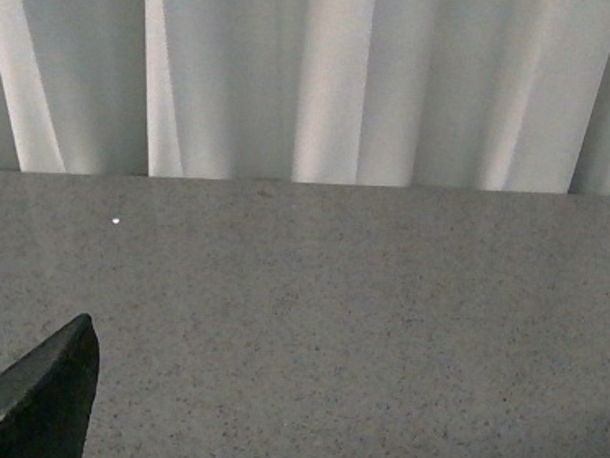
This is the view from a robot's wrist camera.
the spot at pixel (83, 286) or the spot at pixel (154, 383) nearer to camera the spot at pixel (154, 383)
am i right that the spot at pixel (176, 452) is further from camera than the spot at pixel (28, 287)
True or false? false
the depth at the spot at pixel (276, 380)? approx. 17.6 inches
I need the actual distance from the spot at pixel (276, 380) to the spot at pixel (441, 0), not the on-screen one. approx. 13.9 inches
